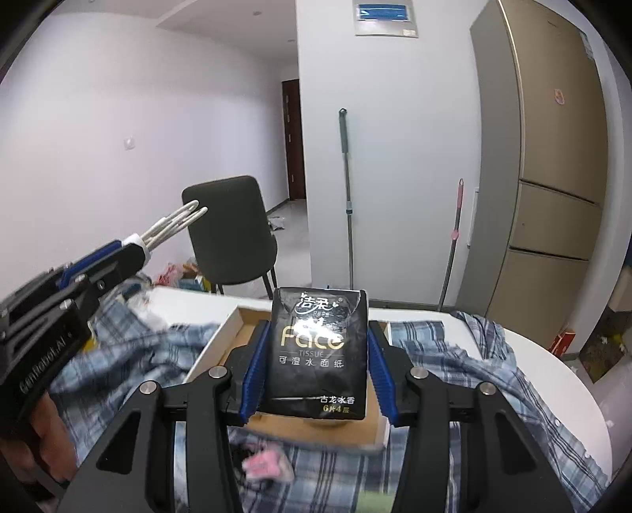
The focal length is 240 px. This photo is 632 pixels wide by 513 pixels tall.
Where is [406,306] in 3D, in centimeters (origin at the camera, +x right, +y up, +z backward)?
(58.7, -27.1, -146.5)

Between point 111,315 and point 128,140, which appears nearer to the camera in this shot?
point 111,315

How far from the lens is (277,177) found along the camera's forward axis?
144.36 inches

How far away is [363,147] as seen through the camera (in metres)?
1.130

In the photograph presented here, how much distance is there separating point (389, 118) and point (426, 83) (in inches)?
11.44

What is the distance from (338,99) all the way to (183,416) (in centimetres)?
133.9

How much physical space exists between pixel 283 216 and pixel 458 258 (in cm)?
271.8

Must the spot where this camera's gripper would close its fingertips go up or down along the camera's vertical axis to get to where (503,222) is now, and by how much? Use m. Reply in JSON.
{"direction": "up", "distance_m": 0.200}

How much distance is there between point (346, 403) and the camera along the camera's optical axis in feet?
0.294

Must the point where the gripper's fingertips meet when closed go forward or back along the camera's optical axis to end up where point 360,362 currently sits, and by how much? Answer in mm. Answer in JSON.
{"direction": "back", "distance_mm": 30}

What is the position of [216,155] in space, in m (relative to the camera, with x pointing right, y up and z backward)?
(-1.052, 1.157, -2.254)

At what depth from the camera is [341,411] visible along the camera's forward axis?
0.088m

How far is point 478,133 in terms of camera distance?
0.891 metres

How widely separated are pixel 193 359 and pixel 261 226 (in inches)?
34.37

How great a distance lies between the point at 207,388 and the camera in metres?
0.067

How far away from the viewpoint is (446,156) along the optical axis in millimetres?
1012

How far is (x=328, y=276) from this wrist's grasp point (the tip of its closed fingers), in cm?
142.7

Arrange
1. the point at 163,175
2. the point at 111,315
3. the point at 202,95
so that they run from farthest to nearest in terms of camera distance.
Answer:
the point at 202,95 > the point at 163,175 > the point at 111,315

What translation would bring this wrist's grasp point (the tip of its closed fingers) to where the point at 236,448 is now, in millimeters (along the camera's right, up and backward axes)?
(-81, -152, -56)

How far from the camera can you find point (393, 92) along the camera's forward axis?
0.941 metres

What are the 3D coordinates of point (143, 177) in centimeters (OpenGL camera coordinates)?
(-132.6, 67.0, -145.3)

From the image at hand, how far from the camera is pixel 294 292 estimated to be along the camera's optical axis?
120 mm

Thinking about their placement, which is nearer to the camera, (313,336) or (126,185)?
(313,336)

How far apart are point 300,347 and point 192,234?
3.641ft

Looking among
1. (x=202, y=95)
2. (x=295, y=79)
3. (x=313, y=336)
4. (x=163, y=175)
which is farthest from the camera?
(x=295, y=79)

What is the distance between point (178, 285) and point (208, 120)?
1.681 meters

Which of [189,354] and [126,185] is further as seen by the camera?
[126,185]
